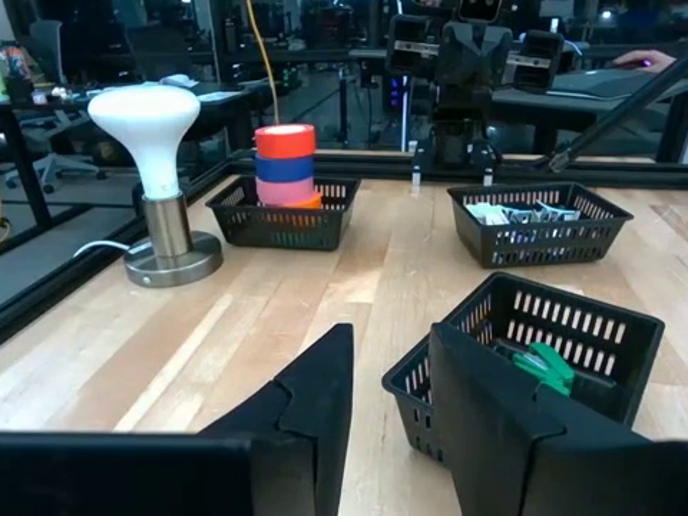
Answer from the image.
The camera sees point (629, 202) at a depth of 63.2 centimetres.
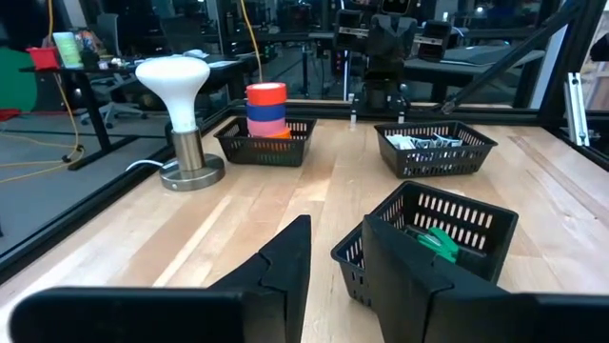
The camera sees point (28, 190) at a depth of 227.4 centimetres.
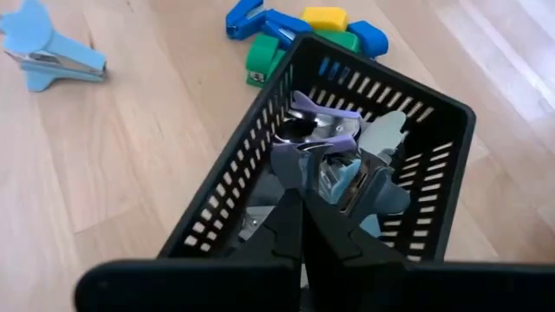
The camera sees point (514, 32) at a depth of 26.4 centimetres.
